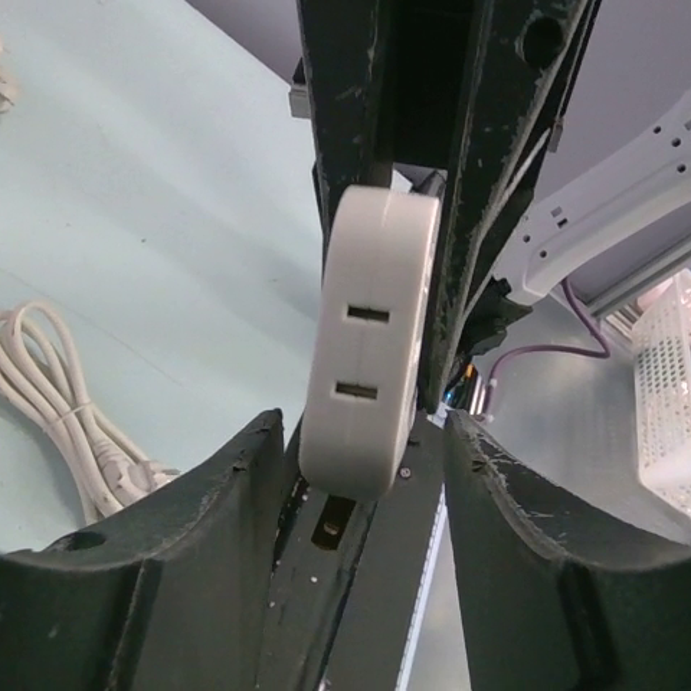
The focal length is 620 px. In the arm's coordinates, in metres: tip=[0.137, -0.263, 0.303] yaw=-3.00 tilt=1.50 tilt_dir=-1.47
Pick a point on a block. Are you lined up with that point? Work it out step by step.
Block: at (373, 339)
Going straight down, the gripper lands at: (91, 634)
Error right in the image ≈ -0.024 m, ignoring height (the point only appears right of the landing spot because of the viewpoint)
Error up in the image ≈ -0.011 m, ignoring height (the point only appears above the landing spot because of the viewpoint)
Image right, in the arm's axes = (cos(yaw), sin(yaw)) = (cos(-3.00), sin(-3.00)) = (-0.990, -0.141)
Image up, in the arm's axes = (-sin(yaw), cos(yaw)) = (0.141, -0.990)
Move = error right * image right + error up * image up = -0.024 * (-0.990, -0.141) + (-0.011) * (0.141, -0.990) = (0.022, 0.014) m
Target = tip + move = (0.137, -0.263) + (0.022, 0.014) = (0.159, -0.249) m
Length of the move = sqrt(0.022^2 + 0.014^2) = 0.026 m
Lined up (within 0.02 m)? 0.026 >= 0.02, so no
